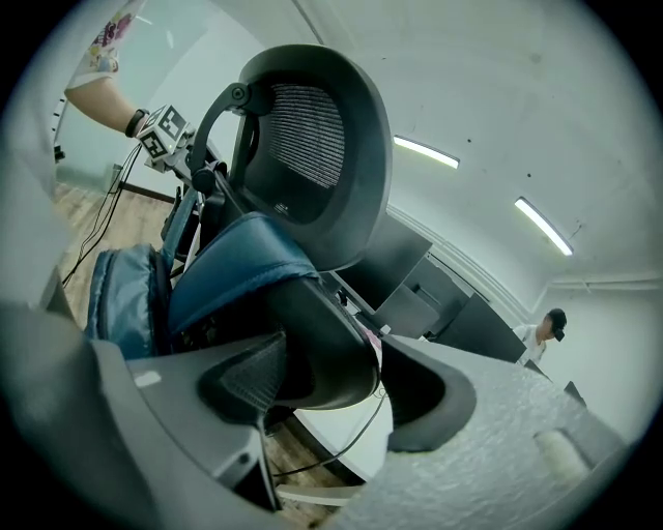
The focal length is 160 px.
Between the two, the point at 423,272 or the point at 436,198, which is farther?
the point at 436,198

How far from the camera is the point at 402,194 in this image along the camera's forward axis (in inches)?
114.09

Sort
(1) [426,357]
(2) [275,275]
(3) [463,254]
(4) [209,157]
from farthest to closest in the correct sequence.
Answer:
(3) [463,254] > (4) [209,157] > (2) [275,275] > (1) [426,357]

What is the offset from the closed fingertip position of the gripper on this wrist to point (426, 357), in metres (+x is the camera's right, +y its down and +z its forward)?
(0.049, -0.010, -0.050)

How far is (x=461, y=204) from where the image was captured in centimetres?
233.8

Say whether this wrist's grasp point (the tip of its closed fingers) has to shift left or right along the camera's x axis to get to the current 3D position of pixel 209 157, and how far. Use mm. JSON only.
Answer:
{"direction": "left", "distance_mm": 284}

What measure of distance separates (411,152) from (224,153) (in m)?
3.307

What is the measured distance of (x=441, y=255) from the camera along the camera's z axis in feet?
8.767

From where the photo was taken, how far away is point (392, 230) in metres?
0.538

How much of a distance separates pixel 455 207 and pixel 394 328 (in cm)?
297.2

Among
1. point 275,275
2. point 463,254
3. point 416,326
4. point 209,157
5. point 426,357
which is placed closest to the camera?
point 426,357

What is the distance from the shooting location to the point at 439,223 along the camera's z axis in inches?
101.86

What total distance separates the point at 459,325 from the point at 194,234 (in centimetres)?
160.0

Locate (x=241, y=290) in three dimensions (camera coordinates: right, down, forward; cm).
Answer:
(-5.4, 1.8, 8.6)

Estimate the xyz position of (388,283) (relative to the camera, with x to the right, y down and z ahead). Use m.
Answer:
(0.197, 0.076, 0.521)

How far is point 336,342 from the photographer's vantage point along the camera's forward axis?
85 millimetres

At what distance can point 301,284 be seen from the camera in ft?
0.292

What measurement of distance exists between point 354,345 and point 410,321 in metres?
0.716

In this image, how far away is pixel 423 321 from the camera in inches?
25.38

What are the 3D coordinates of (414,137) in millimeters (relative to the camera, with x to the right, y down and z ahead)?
(1485, -2230, 2182)

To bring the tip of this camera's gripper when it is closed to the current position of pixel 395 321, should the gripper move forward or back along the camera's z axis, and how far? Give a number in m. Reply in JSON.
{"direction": "forward", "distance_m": 0.575}

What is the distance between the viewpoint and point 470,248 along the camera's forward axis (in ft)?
7.695

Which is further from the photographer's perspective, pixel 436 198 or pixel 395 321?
pixel 436 198

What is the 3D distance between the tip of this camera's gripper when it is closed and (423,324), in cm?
73.1

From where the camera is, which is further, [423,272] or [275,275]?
[423,272]

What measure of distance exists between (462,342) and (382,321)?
1.745 feet
